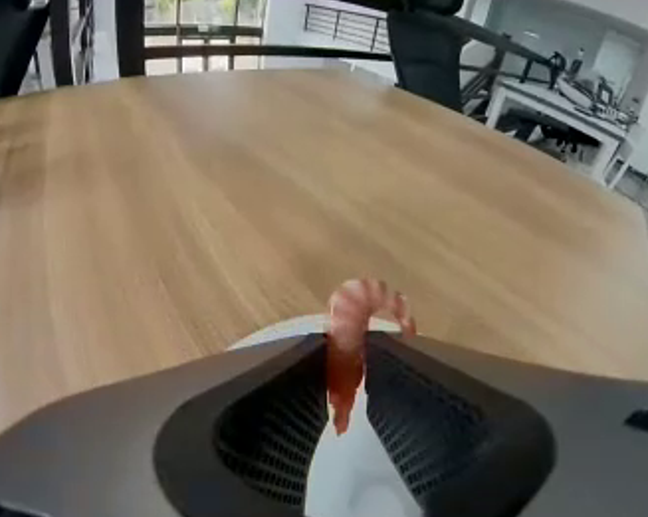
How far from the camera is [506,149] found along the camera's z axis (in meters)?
0.464

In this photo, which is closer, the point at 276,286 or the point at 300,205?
the point at 276,286

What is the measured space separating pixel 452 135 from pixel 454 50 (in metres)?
0.882

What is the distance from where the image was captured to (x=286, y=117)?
39.3 cm

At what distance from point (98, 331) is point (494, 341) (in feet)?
0.770

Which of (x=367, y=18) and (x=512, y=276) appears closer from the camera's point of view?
(x=512, y=276)

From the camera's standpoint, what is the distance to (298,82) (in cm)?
55.1

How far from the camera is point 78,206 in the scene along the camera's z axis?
20.7 centimetres

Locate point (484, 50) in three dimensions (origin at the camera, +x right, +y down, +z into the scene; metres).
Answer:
(2.694, -3.377, 3.789)

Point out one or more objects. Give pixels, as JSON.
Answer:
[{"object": "orange-pink shrimp", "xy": [355, 313]}, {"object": "plate", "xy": [270, 331]}]

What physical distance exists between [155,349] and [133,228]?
102mm

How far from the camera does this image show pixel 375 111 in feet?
1.582

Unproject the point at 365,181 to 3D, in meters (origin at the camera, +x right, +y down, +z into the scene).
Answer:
(0.043, -0.079, 0.299)

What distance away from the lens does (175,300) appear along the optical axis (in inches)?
6.75

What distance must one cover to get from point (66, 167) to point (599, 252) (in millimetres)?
574

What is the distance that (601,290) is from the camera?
224 mm

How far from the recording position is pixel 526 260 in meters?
0.243

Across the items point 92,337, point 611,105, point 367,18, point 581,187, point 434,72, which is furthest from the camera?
point 367,18
